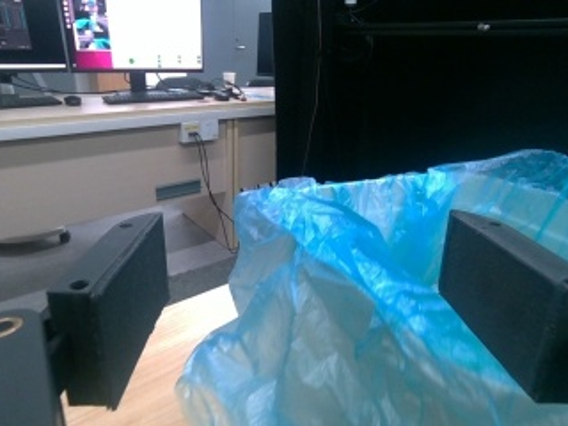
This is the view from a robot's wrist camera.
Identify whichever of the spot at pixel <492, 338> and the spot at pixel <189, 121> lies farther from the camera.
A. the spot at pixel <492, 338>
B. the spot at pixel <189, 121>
B. the spot at pixel <189, 121>
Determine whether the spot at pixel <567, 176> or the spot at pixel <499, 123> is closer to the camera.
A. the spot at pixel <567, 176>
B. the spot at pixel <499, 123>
A. the spot at pixel <567, 176>
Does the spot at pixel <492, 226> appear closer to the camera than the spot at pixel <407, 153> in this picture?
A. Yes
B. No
A. Yes
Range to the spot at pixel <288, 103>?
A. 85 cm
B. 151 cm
B. 151 cm
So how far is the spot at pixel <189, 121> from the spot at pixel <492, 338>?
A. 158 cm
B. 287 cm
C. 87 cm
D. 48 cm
A. 158 cm
